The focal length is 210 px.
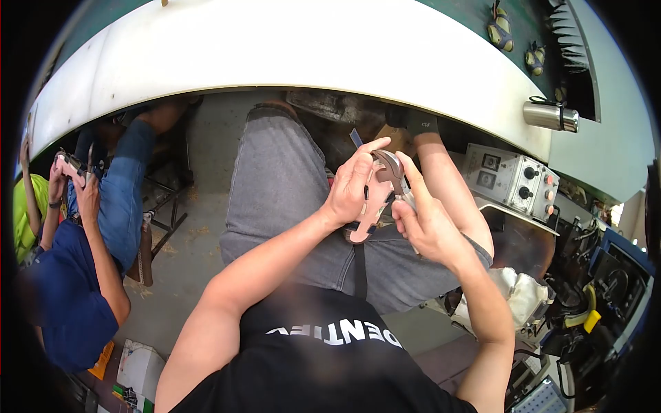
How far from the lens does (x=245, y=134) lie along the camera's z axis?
0.355 metres

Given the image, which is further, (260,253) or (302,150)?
(302,150)

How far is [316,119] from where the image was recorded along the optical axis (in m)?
0.984

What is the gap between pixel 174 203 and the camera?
2.492 feet

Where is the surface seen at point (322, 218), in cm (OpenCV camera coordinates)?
(-2.3, 0.9, 31.3)

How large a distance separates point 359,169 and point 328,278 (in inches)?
7.51

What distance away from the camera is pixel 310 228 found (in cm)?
30.9

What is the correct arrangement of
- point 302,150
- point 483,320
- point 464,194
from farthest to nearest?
point 464,194
point 302,150
point 483,320

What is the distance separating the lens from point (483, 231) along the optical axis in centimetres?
40.2

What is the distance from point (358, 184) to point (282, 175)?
6.11 inches

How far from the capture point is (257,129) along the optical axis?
34.9cm

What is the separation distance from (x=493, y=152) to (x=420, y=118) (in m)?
0.375

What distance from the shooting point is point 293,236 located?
0.308 m

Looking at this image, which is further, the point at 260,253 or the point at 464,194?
the point at 464,194

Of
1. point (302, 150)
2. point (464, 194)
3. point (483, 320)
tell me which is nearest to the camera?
point (483, 320)

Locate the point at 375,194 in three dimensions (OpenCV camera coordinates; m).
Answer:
(0.057, -0.028, 0.325)

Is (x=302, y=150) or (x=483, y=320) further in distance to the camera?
(x=302, y=150)

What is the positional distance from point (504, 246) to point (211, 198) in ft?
4.429

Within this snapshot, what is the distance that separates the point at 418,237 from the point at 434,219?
32mm

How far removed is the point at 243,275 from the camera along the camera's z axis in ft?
0.928

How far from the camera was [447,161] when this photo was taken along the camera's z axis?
1.510 ft

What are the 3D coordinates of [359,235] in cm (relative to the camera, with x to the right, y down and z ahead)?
(3.6, 4.0, 37.0)

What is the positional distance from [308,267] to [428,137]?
44.0cm
